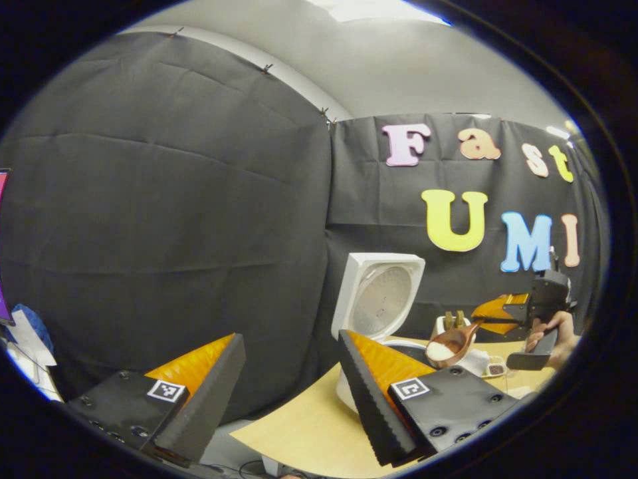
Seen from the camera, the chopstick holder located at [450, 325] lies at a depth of 591 millimetres.
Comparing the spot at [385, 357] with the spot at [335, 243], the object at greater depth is the spot at [335, 243].
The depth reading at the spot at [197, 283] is 609 millimetres.
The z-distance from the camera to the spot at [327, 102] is 2514 millimetres.
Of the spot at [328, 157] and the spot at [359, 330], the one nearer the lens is the spot at [359, 330].
